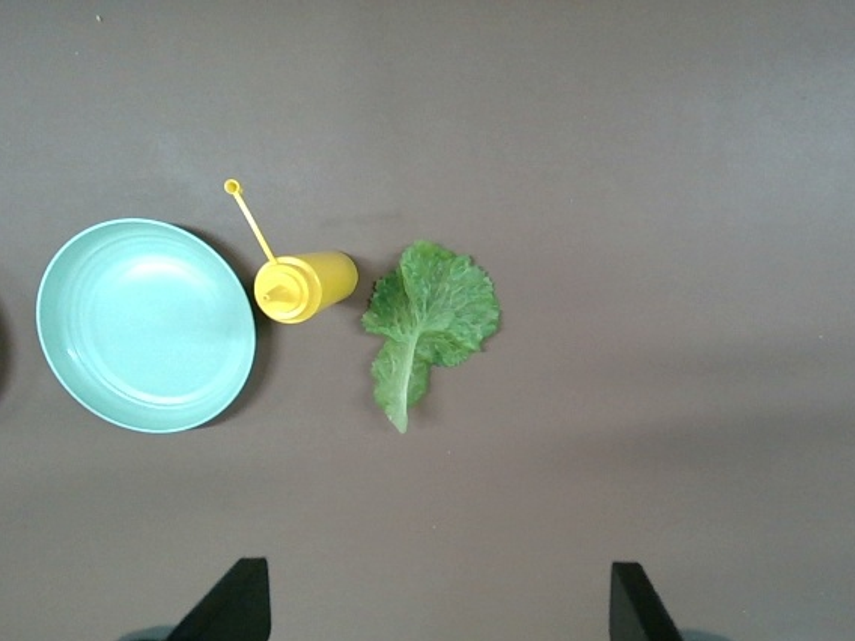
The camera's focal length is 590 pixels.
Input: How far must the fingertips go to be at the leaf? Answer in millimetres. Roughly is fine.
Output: 389 mm
